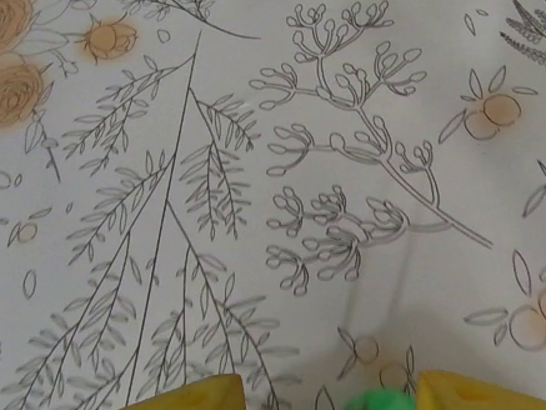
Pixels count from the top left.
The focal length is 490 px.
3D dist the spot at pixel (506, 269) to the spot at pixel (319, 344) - 5 centimeters
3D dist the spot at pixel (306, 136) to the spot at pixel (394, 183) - 3 centimeters
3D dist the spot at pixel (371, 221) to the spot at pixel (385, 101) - 4 centimeters
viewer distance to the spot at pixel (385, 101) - 14 centimeters
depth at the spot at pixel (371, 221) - 13 centimeters
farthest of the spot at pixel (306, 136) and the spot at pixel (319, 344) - The spot at pixel (306, 136)
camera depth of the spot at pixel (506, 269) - 11 centimeters
